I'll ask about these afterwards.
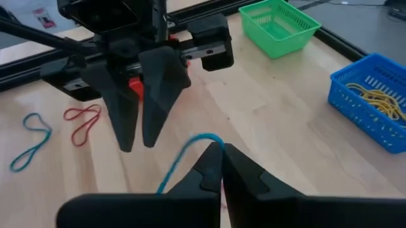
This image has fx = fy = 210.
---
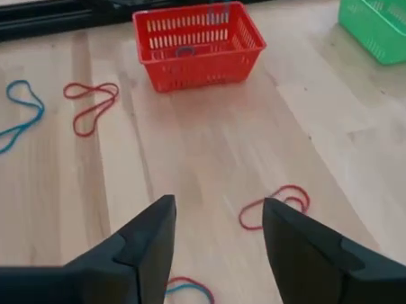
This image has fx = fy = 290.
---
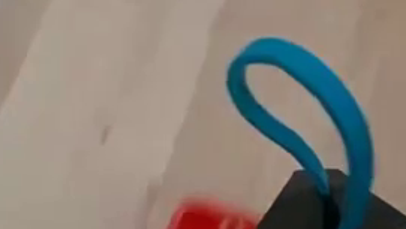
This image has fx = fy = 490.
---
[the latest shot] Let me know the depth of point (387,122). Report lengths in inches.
It's roughly 10.1 inches from the lens.
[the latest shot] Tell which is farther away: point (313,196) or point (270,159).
I think point (270,159).
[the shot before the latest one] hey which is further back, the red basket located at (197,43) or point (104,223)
The red basket located at (197,43) is deeper.
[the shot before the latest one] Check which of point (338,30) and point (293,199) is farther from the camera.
That would be point (338,30).
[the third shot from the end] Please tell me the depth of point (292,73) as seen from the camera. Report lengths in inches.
Point (292,73) sits about 16.6 inches away.
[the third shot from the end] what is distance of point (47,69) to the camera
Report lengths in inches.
Estimated at 7.5 inches.
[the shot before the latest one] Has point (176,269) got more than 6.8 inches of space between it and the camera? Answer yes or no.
yes
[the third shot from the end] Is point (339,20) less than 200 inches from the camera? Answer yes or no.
yes
